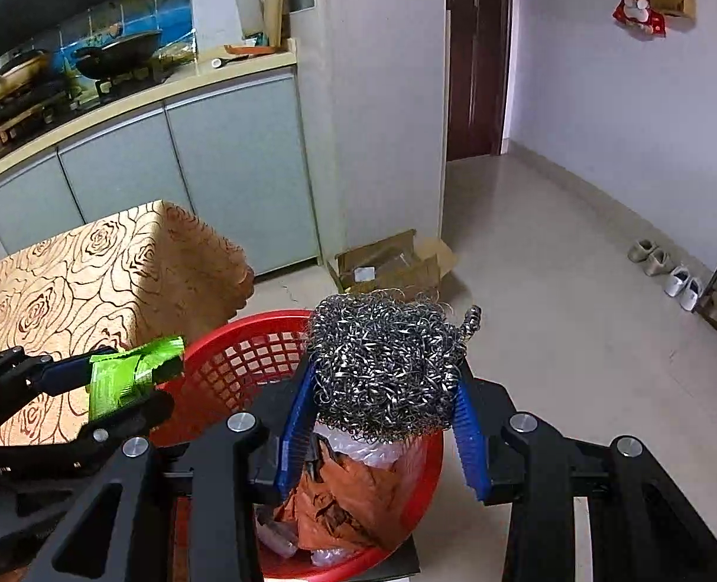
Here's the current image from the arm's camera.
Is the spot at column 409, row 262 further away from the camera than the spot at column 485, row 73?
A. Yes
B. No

B

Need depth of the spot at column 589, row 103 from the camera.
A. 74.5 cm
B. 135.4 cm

B

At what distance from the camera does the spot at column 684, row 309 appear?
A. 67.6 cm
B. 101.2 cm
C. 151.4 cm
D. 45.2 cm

B

